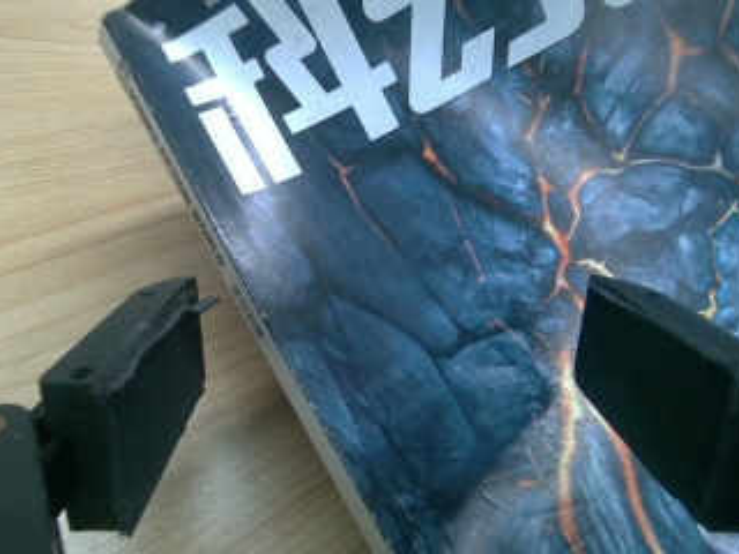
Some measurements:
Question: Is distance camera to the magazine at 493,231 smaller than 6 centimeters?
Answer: No.

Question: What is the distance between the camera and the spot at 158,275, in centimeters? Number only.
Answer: 14.2

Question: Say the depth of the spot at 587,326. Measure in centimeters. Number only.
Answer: 9.1

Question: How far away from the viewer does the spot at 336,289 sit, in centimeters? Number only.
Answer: 10.4

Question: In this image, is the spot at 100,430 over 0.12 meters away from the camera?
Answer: No.

